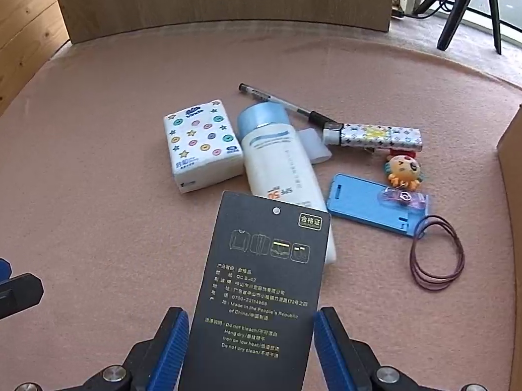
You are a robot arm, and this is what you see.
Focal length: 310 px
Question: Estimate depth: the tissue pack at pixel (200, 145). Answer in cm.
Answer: ~22.7 cm.

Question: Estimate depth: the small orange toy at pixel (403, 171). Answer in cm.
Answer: ~21.1 cm.

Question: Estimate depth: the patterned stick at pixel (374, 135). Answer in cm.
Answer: ~22.2 cm.

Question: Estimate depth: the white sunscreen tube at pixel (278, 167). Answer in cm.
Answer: ~21.1 cm.

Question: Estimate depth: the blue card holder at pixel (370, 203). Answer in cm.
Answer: ~21.7 cm.

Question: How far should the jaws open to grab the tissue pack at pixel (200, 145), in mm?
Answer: ~52 mm.

